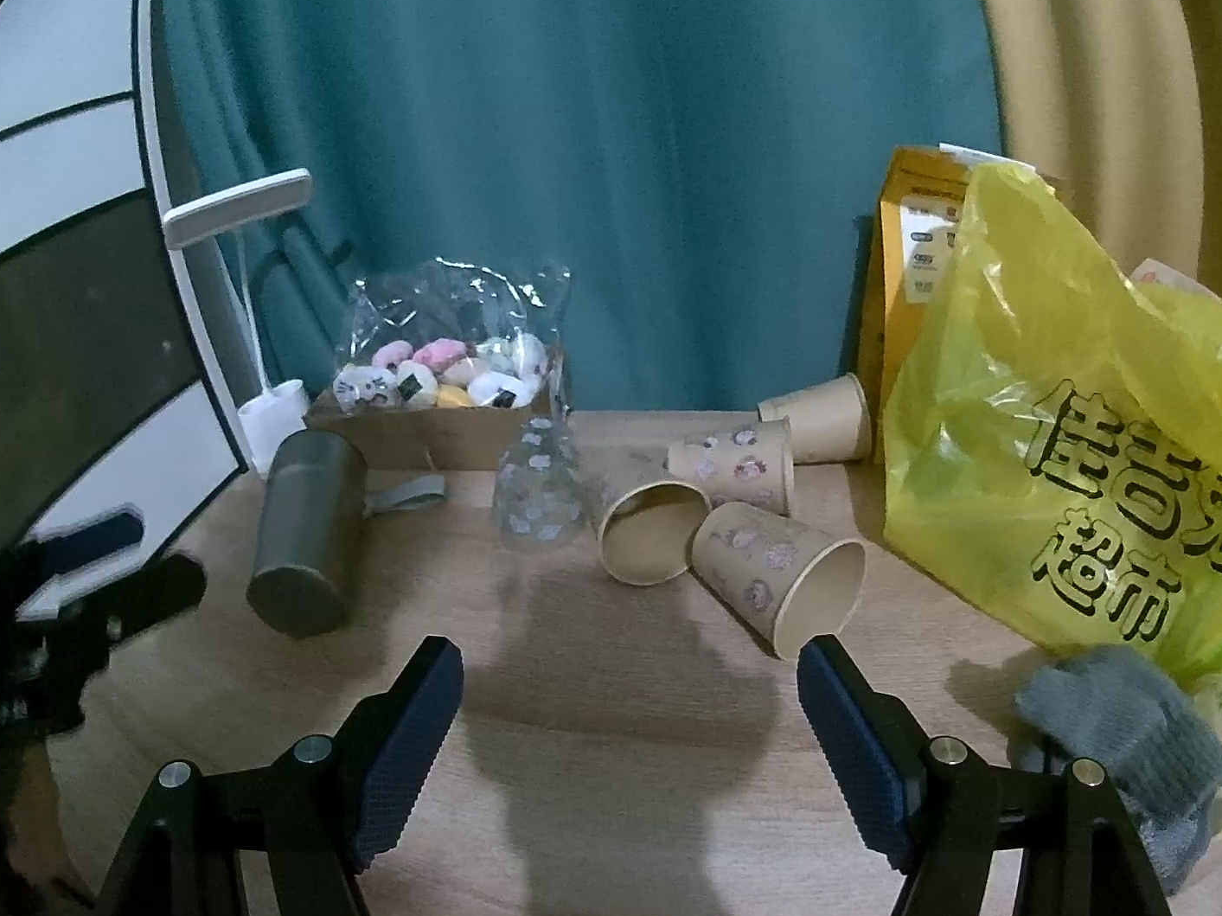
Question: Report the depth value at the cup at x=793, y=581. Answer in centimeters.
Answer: roughly 24.0 cm

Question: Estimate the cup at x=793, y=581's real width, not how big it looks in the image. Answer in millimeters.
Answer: roughly 62 mm

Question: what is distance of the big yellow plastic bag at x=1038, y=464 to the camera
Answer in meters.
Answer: roughly 0.241 m

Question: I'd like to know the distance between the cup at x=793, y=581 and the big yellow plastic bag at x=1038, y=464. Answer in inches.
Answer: roughly 6.6 in

